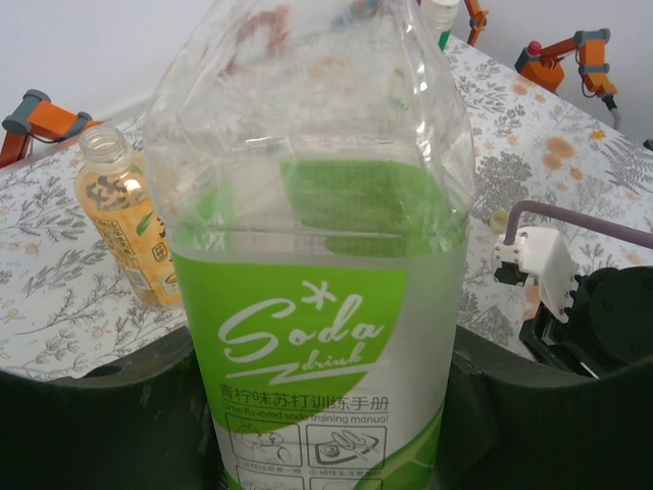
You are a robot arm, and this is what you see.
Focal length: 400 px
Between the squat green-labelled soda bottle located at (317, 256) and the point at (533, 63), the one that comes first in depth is the squat green-labelled soda bottle located at (317, 256).
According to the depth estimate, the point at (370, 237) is 2.5 inches from the camera.
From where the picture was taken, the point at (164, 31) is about 22.1 inches away.
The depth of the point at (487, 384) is 2.7 inches.
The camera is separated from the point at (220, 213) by 2.6 inches.
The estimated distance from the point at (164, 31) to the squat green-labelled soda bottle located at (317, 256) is 24.7 inches.
